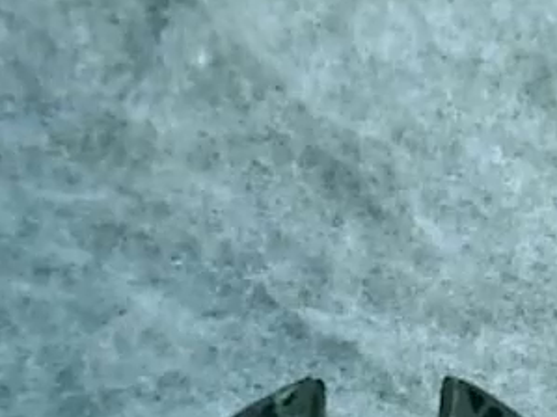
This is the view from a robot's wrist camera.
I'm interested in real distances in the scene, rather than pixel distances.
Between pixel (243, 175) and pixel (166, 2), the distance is 3.2 centimetres.
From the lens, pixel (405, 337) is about 14.2 centimetres away.
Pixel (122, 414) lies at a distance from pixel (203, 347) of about 1.6 centimetres.
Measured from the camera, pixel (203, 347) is 13.7 centimetres away.
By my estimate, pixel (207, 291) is 13.9 centimetres from the camera.
